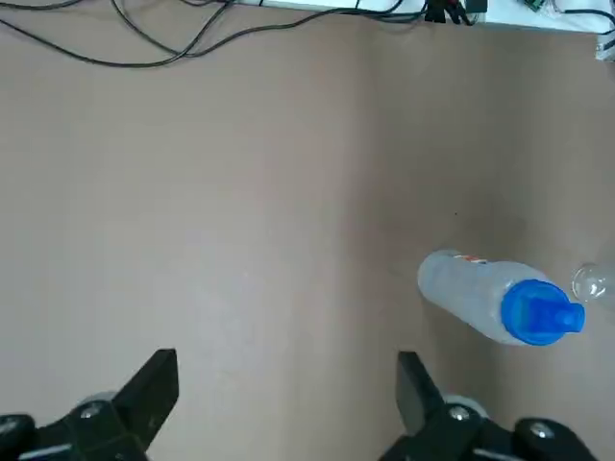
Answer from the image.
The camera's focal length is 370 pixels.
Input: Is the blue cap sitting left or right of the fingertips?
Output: right
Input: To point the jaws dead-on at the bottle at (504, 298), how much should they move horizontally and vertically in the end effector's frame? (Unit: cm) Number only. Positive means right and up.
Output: [19.9, -3.8]
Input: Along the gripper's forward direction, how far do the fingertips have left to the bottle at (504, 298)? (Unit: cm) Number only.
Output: 21.3
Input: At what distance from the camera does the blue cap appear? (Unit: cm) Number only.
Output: 34.4
